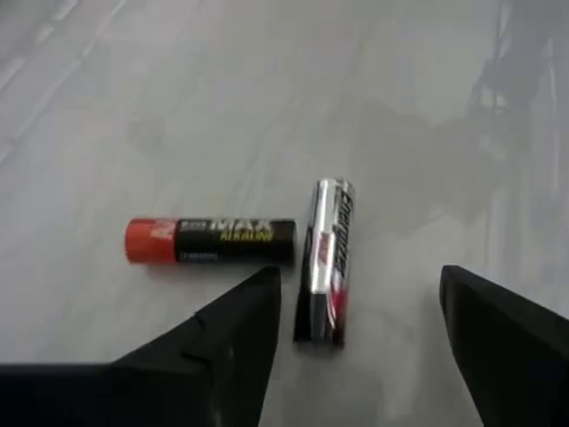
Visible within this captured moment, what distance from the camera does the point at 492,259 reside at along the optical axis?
11.3 cm

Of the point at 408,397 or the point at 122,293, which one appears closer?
the point at 408,397

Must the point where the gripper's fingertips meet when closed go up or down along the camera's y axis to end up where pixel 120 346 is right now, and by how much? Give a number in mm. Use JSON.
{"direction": "down", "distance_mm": 18}

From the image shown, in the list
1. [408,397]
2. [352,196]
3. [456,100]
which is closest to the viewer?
[408,397]

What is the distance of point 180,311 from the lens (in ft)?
0.38

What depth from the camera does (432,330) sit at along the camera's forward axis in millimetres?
106

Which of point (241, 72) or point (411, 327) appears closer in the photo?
point (411, 327)

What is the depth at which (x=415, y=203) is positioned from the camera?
124 millimetres

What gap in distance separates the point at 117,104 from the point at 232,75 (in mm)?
46

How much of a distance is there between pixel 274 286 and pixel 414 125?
84 millimetres

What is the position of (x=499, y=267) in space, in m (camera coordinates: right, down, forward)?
(0.066, 0.017, 0.112)

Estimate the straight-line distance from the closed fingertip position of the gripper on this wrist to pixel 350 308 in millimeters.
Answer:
9

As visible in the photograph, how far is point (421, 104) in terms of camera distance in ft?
0.47

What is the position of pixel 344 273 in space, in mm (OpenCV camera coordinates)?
(17, 17, 106)

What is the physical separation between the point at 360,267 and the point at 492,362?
0.05 metres

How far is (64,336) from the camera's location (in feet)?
0.39

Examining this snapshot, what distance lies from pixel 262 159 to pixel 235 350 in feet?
0.27

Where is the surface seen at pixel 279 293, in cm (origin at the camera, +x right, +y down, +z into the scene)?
(-0.1, 2.1, 10.1)

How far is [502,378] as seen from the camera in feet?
0.23

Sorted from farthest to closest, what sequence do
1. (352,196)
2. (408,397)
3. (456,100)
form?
1. (456,100)
2. (352,196)
3. (408,397)

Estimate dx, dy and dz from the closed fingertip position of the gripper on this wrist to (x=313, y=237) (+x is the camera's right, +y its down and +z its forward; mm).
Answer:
(-13, -13, 2)

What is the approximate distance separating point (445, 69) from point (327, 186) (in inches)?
3.14

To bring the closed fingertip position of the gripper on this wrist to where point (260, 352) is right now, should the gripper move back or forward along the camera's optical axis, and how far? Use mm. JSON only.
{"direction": "back", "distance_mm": 24}

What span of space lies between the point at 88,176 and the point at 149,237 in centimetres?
4.5

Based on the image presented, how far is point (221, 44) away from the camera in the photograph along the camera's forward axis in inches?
6.63

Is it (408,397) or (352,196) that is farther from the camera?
(352,196)

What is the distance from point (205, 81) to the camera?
15.9cm
